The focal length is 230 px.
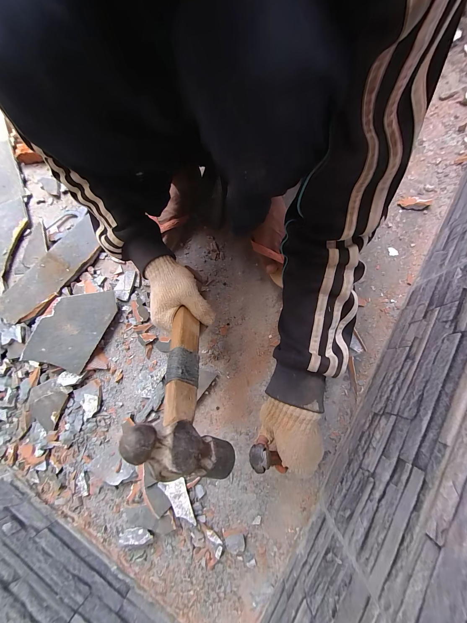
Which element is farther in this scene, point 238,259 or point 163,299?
point 238,259

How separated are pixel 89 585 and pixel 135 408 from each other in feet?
0.75

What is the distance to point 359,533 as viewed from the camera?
254mm

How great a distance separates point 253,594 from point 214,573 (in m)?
0.06

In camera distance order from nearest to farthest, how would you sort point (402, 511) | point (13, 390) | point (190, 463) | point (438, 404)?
point (190, 463) → point (402, 511) → point (438, 404) → point (13, 390)

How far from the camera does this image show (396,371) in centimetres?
34.9

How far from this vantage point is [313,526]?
33.5cm

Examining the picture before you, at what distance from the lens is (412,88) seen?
165 mm

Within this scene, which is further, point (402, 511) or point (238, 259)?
point (238, 259)

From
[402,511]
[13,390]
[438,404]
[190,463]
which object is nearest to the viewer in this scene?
[190,463]

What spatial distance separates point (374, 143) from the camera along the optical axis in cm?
17.5

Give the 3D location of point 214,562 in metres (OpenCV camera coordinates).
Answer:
(-0.030, 0.389, 0.362)

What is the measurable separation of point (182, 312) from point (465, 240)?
443mm

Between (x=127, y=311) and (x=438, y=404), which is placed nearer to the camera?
(x=438, y=404)

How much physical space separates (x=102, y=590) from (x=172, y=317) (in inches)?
15.31

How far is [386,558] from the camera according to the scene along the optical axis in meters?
0.21

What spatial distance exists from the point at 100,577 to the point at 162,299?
1.344ft

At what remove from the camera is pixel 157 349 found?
47.0 cm

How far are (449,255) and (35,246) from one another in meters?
0.81

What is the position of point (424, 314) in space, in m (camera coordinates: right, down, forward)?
(0.291, 0.005, 0.355)

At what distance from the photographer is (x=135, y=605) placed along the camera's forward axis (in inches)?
12.84

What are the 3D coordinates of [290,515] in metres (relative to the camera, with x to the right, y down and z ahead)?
(0.093, 0.332, 0.379)

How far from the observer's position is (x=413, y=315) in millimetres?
384
